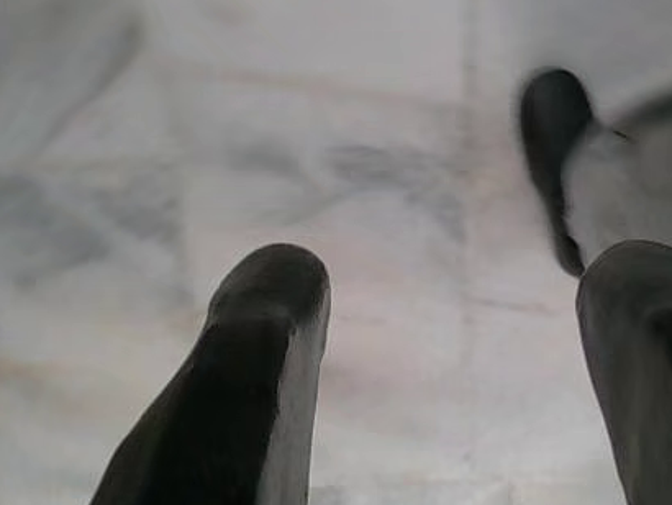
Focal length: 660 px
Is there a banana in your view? No, I don't see a banana.
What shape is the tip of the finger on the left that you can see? The tip is rounded.
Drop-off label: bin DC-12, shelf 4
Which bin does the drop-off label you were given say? Bin DC-12
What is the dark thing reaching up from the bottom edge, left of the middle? It looks like one of my gripper's fingers.
Compute the depth of the floor near (340, 102) in camera coordinates. Report lengths in centimeters. Round it. 59 cm
